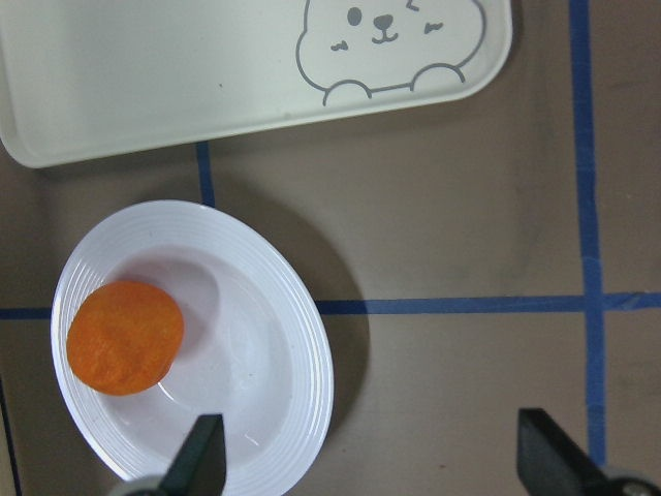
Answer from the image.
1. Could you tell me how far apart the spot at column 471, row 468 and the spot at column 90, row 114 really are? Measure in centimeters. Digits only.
37.0
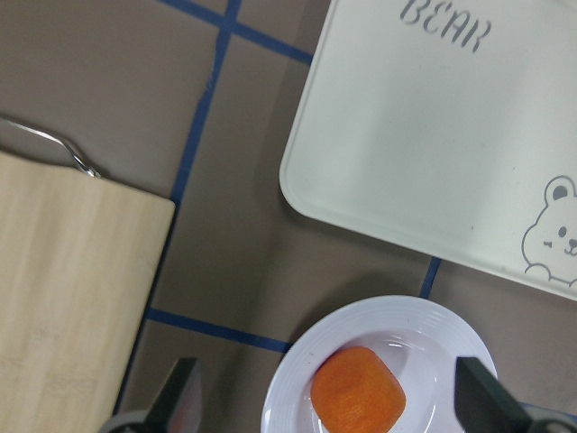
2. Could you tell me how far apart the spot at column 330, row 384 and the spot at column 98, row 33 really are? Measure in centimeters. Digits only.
32.7
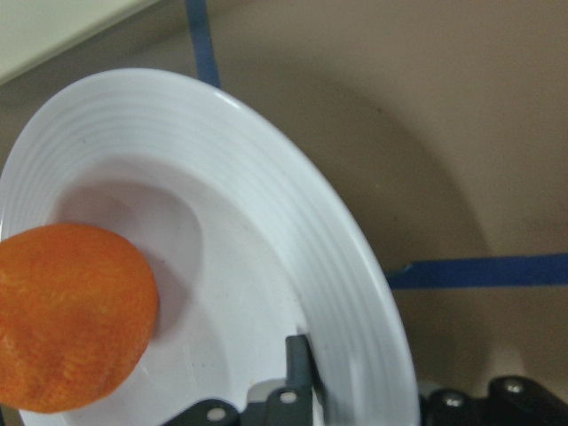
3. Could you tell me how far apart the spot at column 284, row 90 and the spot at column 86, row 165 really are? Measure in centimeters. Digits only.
8.8
